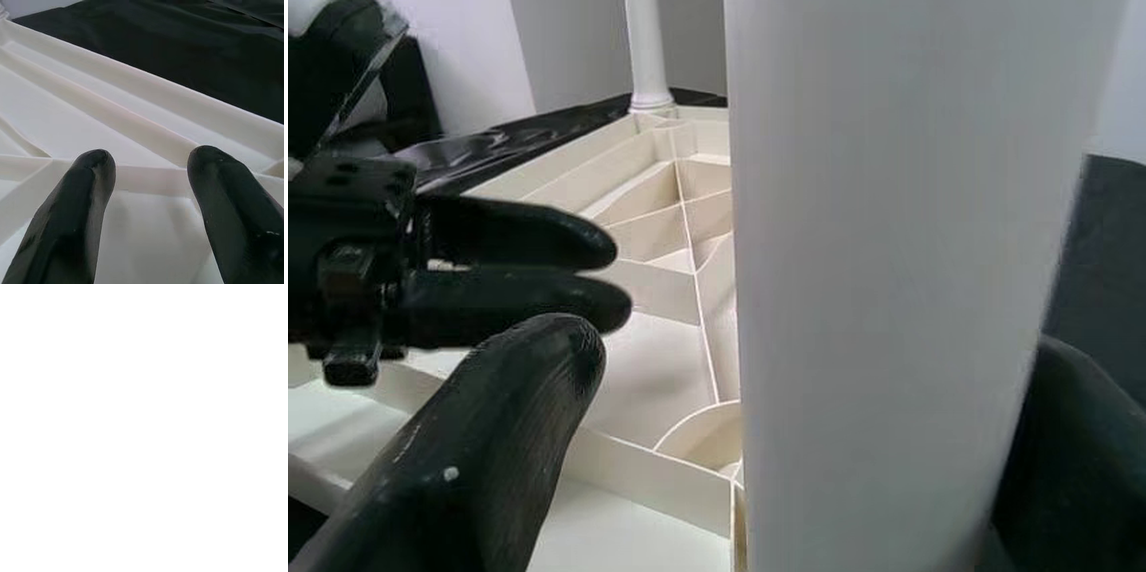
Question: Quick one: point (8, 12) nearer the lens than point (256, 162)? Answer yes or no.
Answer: no

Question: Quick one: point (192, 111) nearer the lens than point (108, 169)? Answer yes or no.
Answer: no

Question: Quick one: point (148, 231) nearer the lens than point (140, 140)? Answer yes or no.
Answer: yes

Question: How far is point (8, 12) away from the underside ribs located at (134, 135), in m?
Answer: Close to 0.315 m.

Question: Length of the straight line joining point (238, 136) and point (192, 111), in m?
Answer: Estimated: 0.037 m.

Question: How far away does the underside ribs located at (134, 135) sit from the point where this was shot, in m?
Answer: Around 0.188 m.

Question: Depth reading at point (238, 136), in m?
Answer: About 0.173 m from the camera.

